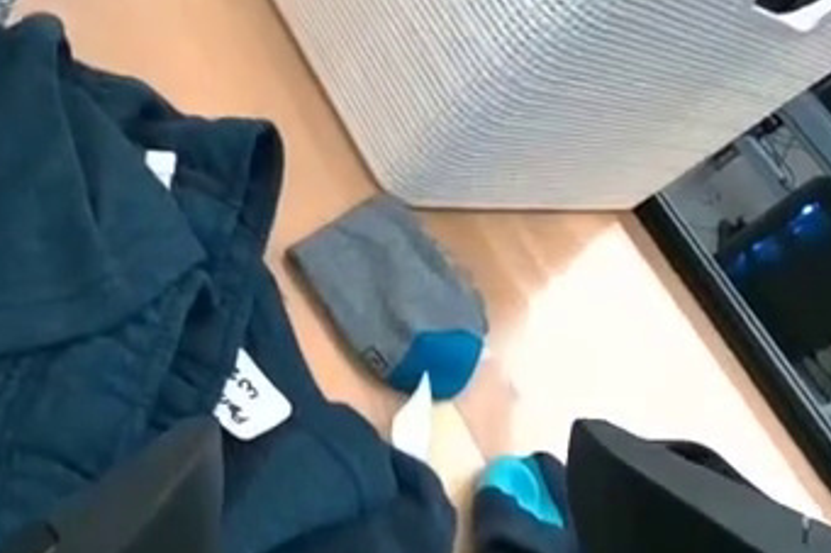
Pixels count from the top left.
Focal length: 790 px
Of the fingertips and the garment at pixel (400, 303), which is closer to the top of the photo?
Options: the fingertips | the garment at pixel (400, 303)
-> the garment at pixel (400, 303)
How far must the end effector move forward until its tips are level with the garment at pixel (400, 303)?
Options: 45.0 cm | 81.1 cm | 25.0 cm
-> 25.0 cm
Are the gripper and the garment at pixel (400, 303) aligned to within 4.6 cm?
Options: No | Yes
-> No
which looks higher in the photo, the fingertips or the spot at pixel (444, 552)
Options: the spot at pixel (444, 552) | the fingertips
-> the fingertips
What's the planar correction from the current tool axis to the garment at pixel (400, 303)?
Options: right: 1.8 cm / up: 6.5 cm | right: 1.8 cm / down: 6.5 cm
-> right: 1.8 cm / down: 6.5 cm
